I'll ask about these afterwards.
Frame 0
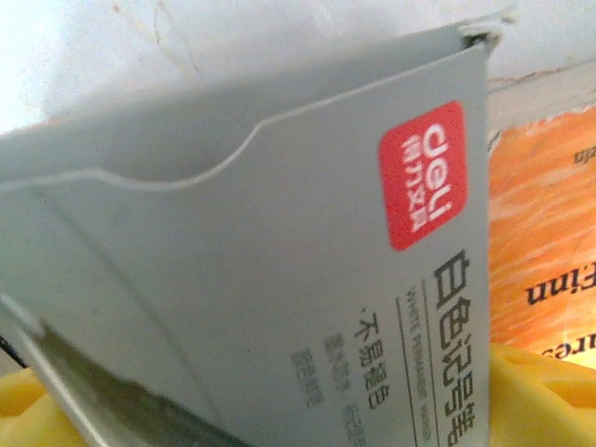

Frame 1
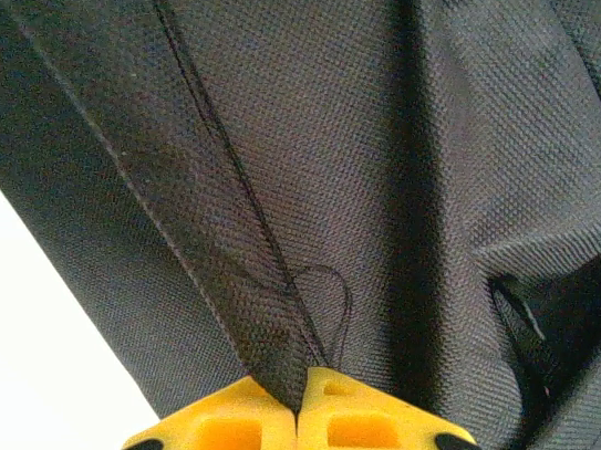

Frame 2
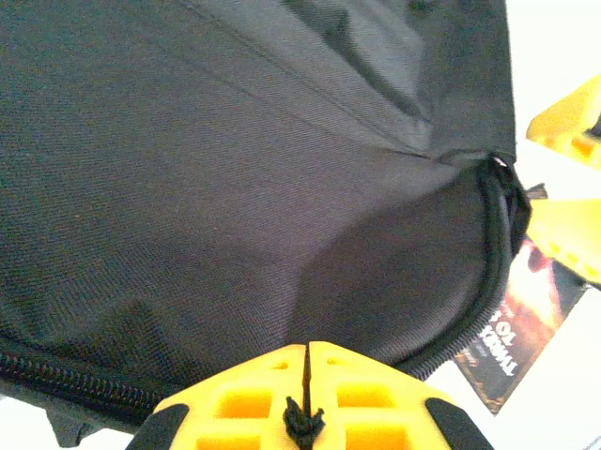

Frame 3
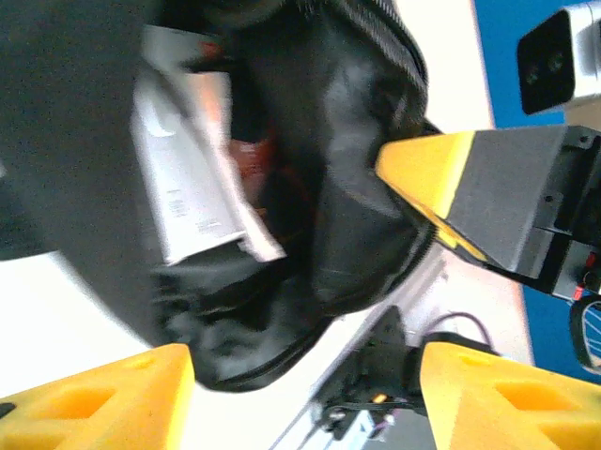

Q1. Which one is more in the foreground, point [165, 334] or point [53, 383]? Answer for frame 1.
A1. point [165, 334]

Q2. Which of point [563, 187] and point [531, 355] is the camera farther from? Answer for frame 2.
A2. point [563, 187]

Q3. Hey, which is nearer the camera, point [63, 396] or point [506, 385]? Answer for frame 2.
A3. point [63, 396]

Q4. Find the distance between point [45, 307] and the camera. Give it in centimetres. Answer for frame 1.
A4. 16.4 cm

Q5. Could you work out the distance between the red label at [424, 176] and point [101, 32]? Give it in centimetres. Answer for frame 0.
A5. 6.4 cm

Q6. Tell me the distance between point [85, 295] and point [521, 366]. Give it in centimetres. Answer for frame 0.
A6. 8.1 cm

